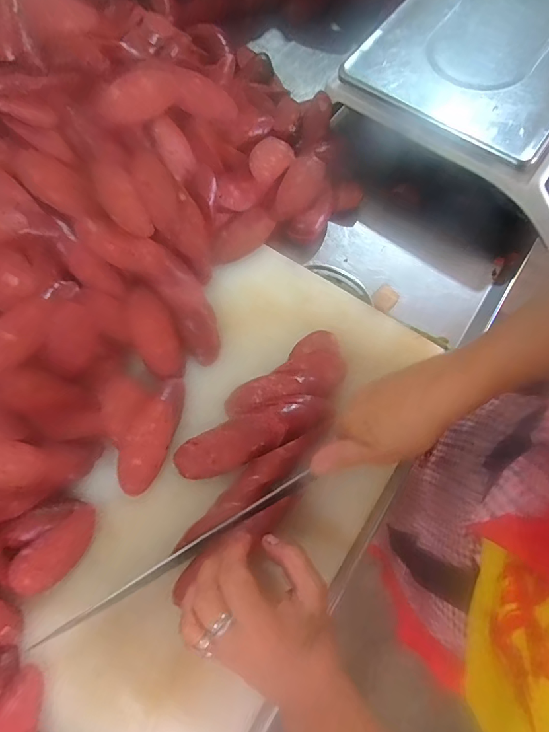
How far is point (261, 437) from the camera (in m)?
0.350
